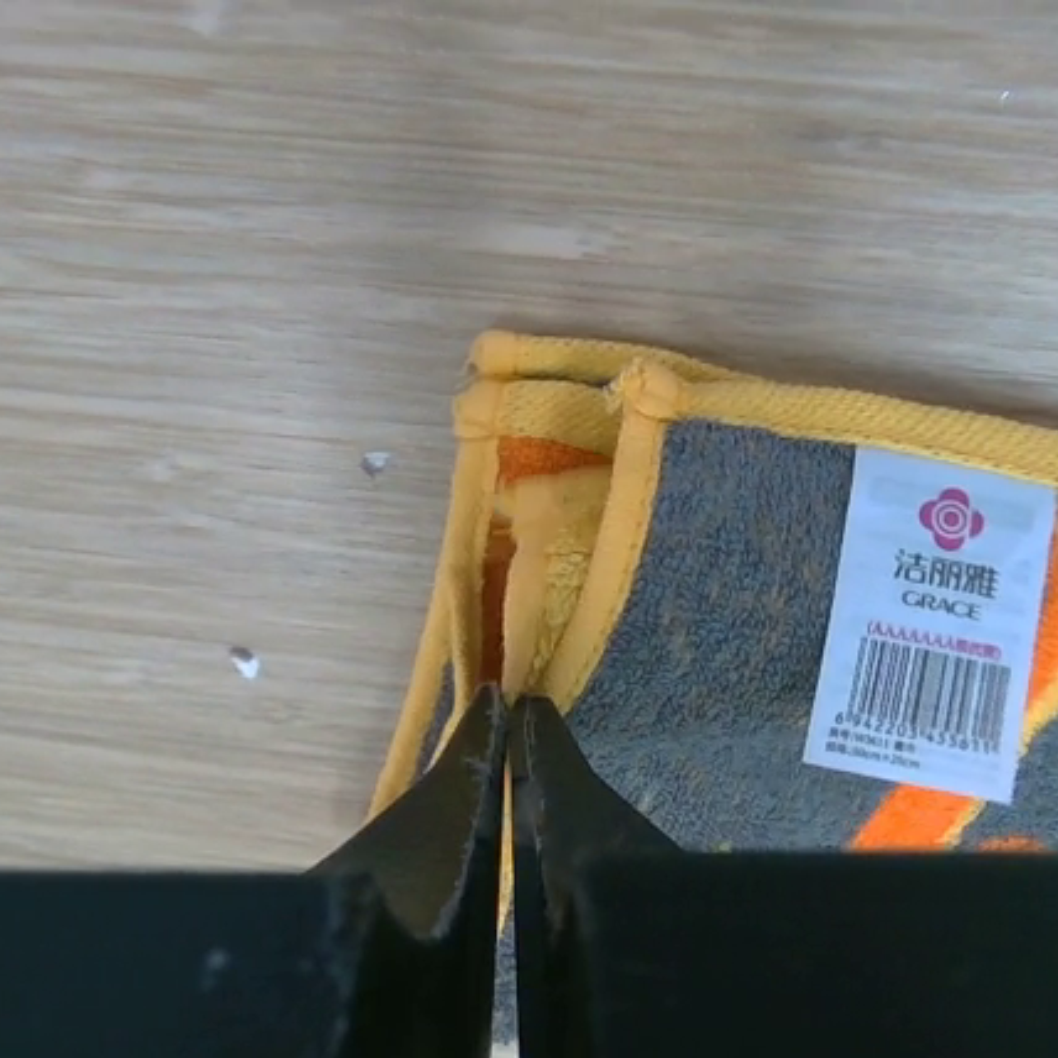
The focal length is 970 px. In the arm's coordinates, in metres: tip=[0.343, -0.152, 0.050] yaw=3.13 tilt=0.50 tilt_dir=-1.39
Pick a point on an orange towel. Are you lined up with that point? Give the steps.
Orange towel: pixel (720, 619)
Spot straight below the gripper: (525, 670)
Offset right in the image ~ 0.032 m
Offset up in the image ~ 0.009 m
Image right, in the arm's axes = (cos(yaw), sin(yaw)) = (cos(3.13), sin(3.13)) = (-1.000, 0.012)
Image up, in the arm's axes = (-sin(yaw), cos(yaw)) = (-0.012, -1.000)
Move = offset right * image right + offset up * image up = 0.032 * (-1.000, 0.012) + 0.009 * (-0.012, -1.000) = (-0.032, -0.009) m
New position = tip + move = (0.343, -0.152) + (-0.032, -0.009) = (0.311, -0.161) m
Distance to move = sqrt((-0.032)**2 + (-0.009)**2) = 0.033 m
Lined up (within 0.02 m)? 0.033 >= 0.02, so no
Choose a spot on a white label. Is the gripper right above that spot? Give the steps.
White label: pixel (945, 619)
Spot straight below the gripper: (525, 670)
Offset right in the image ~ 0.068 m
Offset up in the image ~ 0.012 m
Image right, in the arm's axes = (cos(yaw), sin(yaw)) = (cos(3.13), sin(3.13)) = (-1.000, 0.012)
Image up, in the arm's axes = (-sin(yaw), cos(yaw)) = (-0.012, -1.000)
Move = offset right * image right + offset up * image up = 0.068 * (-1.000, 0.012) + 0.012 * (-0.012, -1.000) = (-0.068, -0.011) m
New position = tip + move = (0.343, -0.152) + (-0.068, -0.011) = (0.275, -0.163) m
Distance to move = sqrt((-0.068)**2 + (-0.011)**2) = 0.069 m
Lined up (within 0.02 m)? 0.069 >= 0.02, so no
